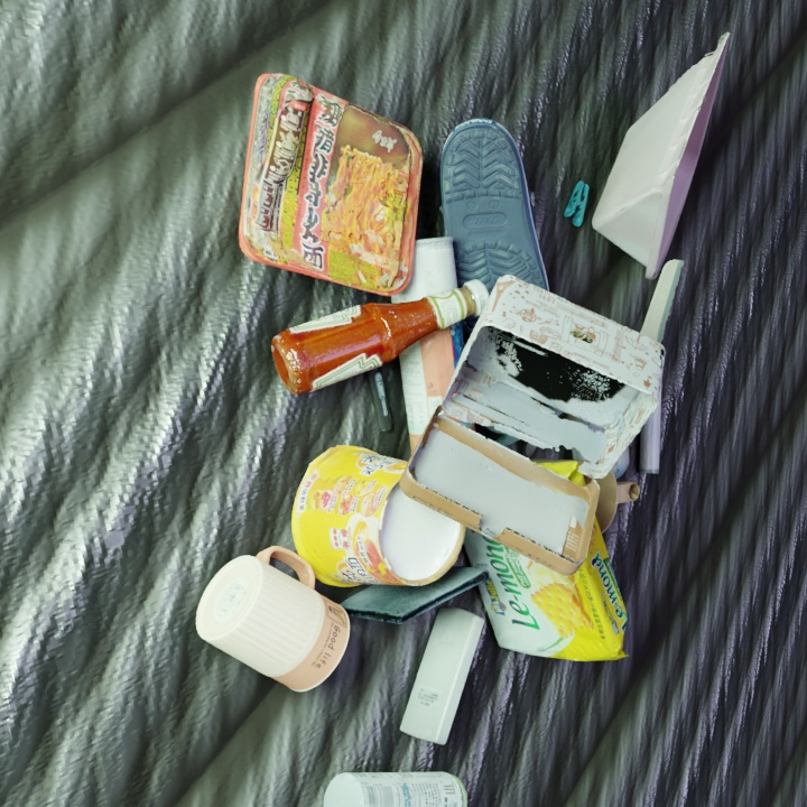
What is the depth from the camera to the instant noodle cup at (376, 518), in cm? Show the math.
Edges: (291, 531), (466, 531)
Real size across the line of sight ≈ 16.4 cm
Size in the image = 466 − 291 = 175 px
Focal length ≈ 1030 px
Distance from the camera = focal length × real size / size in the image = 1030 × 16.4 / 175 = 96.5 cm
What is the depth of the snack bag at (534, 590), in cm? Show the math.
Edges: (480, 595), (622, 595)
Real size across the line of sight ≈ 15.1 cm
Size in the image = 622 − 480 = 142 px
Distance from the camera = focal length × real size / size in the image = 1030 × 15.1 / 142 = 109.5 cm
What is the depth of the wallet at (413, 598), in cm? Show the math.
Edges: (344, 609), (486, 578)
Real size across the line of sight ≈ 14.1 cm
Size in the image = √((486 − 344)² + (609 − 578)²) = 145 px
Distance from the camera = focal length × real size / size in the image = 1030 × 14.1 / 145 = 100.2 cm
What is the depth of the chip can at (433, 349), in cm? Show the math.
Edges: (450, 238), (410, 450)
Real size across the line of sight ≈ 21.6 cm
Size in the image = √((450 − 410)² + (450 − 238)²) = 216 px
Distance from the camera = focal length × real size / size in the image = 1030 × 21.6 / 216 = 103.0 cm
